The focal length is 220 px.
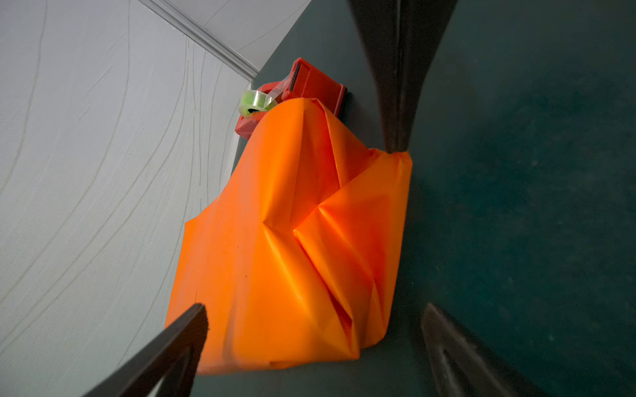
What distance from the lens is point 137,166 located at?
40.7 centimetres

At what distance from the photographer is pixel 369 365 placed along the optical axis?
0.13m

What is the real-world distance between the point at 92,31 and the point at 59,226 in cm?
37.3

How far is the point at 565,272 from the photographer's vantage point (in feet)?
0.29

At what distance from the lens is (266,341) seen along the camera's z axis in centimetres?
8.9

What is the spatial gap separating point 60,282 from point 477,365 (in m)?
0.46

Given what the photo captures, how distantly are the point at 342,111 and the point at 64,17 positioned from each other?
57.4 cm

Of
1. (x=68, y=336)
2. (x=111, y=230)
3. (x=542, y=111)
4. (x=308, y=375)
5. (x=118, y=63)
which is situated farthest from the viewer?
(x=118, y=63)

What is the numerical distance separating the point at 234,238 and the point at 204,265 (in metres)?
0.05

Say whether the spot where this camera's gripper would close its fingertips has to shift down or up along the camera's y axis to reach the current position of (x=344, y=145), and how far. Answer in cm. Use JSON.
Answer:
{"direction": "up", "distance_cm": 7.5}

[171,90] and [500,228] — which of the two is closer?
[500,228]

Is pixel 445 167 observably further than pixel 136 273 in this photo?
No

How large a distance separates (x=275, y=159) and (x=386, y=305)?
0.273 ft

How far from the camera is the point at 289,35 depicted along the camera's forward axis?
1.782 feet

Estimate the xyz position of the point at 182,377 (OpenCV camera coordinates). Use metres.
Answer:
(-0.048, 0.063, 0.081)

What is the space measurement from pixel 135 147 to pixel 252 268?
1.498 feet

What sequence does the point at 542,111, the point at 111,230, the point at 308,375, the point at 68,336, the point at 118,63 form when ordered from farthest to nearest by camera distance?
1. the point at 118,63
2. the point at 111,230
3. the point at 68,336
4. the point at 308,375
5. the point at 542,111

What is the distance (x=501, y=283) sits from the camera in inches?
4.04

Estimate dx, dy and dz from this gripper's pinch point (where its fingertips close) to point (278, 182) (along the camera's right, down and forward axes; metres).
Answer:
(-0.017, -0.055, 0.008)

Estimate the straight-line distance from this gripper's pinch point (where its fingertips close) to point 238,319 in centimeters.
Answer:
3.5

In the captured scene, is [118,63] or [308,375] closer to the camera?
[308,375]

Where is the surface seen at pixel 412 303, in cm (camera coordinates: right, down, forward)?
(5.6, 6.0, 12.8)

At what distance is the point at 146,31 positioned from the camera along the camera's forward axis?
509 mm

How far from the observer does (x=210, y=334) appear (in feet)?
0.40

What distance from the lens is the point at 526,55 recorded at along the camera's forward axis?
5.03 inches

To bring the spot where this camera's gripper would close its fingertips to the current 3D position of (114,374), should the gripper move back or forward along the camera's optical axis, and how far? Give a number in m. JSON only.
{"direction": "back", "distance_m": 0.034}

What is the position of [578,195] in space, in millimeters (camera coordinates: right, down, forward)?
(112, 1, 94)
